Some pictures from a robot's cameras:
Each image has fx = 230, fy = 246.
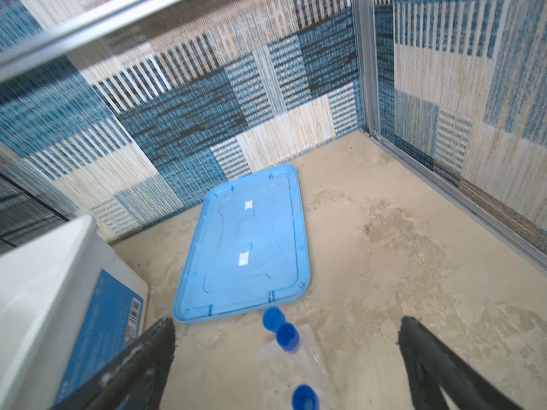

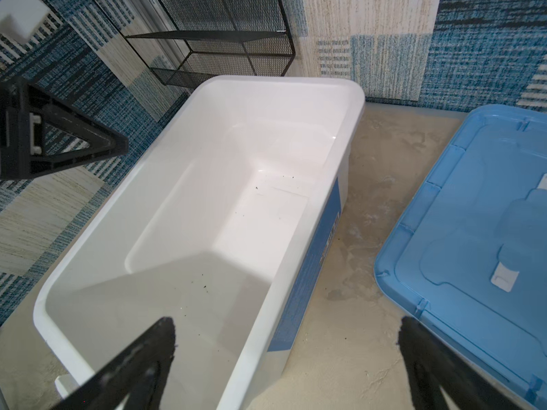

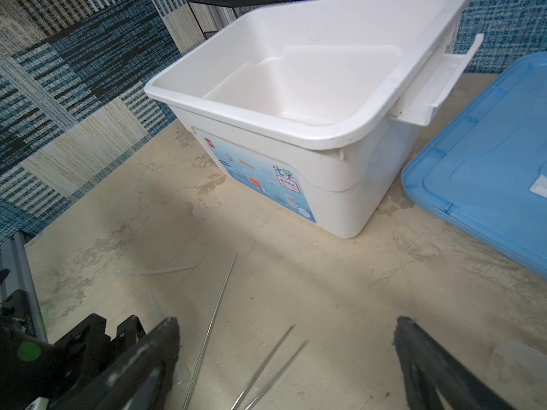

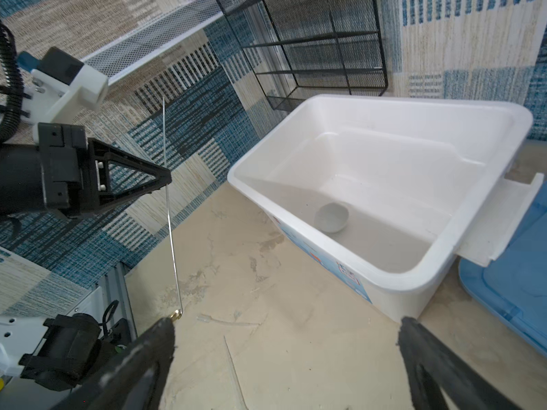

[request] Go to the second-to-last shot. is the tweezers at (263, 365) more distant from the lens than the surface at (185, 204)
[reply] No.
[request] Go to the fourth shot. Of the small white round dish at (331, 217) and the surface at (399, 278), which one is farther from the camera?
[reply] small white round dish at (331, 217)
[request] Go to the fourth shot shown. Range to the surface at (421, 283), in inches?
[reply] 6.4
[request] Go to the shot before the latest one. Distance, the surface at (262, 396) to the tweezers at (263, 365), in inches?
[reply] 0.9
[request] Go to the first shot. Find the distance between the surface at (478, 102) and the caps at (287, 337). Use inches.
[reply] 16.0
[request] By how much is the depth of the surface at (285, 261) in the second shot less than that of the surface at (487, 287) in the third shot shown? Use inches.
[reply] 1.4
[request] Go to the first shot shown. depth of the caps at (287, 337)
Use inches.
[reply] 6.5
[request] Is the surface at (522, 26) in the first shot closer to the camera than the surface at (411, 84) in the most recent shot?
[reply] Yes.
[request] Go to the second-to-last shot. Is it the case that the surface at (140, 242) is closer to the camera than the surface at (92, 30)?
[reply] Yes.
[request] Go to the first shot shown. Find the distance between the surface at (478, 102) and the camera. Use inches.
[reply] 12.7
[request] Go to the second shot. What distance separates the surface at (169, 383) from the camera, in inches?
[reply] 13.0
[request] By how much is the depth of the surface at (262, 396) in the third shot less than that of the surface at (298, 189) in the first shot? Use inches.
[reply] 11.2
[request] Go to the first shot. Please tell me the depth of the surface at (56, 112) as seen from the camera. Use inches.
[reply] 19.3
